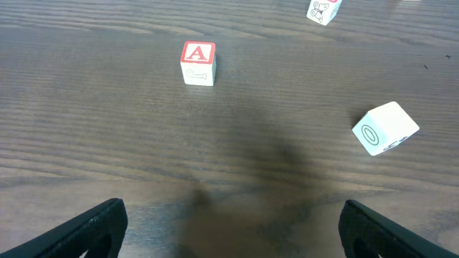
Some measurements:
In which direction and by how much should the end effector translate sideways to align with the block @ (x=386, y=126)?
Probably 12.4 centimeters right.
In which direction and by how much should the end effector translate sideways to align with the cube @ (x=323, y=10)?
Probably 11.2 centimeters right.
Which direction, up or down in its own view, must the hand go to point right at the cube @ (x=323, y=10)?
Go up.
Quick check: fingertips to the block @ (x=386, y=126), along the approach axis, how far?
Still 9.5 centimeters.
Ignoring left-right and up-down, how far ahead of the fingers along the gripper's pointing direction is the cube @ (x=323, y=10)?
That'd be 24.6 centimeters.
